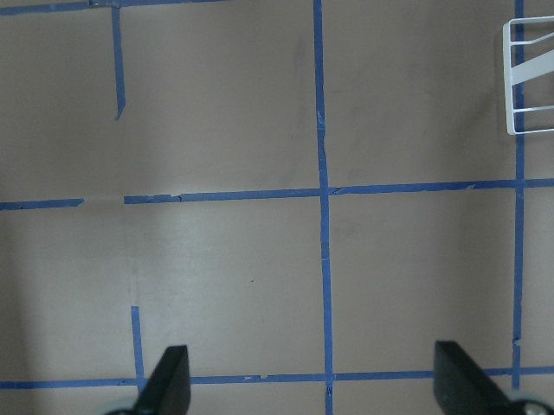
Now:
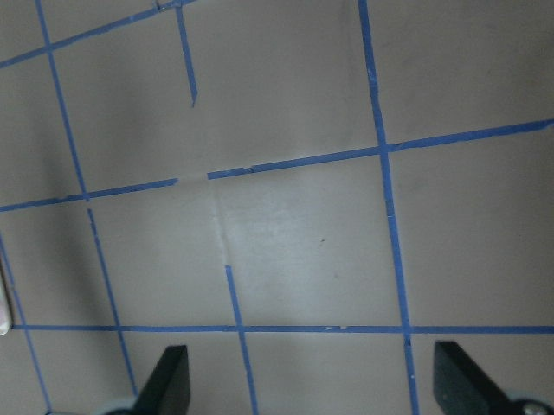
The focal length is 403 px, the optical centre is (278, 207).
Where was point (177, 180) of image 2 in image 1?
[82, 201]
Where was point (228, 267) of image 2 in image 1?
[135, 308]
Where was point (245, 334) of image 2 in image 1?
hidden
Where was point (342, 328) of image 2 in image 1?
[262, 378]
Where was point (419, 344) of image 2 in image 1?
[340, 392]
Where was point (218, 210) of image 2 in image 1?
[132, 240]
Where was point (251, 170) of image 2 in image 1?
[179, 199]
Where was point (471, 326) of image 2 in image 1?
[391, 372]
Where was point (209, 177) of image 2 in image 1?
[126, 202]
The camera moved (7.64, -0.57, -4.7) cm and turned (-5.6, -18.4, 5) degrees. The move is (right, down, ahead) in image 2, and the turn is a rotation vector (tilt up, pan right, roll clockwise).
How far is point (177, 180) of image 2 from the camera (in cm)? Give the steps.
Same point in image 1: (82, 201)
Lens distortion: small
Corrected for the turn = (82, 201) rotated by (5.6, 18.4, -5) degrees = (223, 174)
Disparity in x = 223 - 177 = 46 px
Pixels from centre = 223 - 278 = -55 px
Depth = (focal length * move right - pixels from centre * move ahead) / disparity = (403 * 7.64 - (-55) * (-4.7)) / 46 = (3078.92 - 258.5) / 46 = 2820.42 / 46 = 61.3 cm
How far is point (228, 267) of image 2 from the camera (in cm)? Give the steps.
Same point in image 1: (135, 308)
Lens distortion: small
Corrected for the turn = (135, 308) rotated by (5.6, 18.4, -5) degrees = (278, 268)
Disparity in x = 278 - 228 = 50 px
Pixels from centre = 278 - 278 = 0 px
Depth = (focal length * move right - pixels from centre * move ahead) / disparity = (403 * 7.64 - 0 * (-4.7)) / 50 = (3078.92 - 0) / 50 = 3078.92 / 50 = 61.6 cm
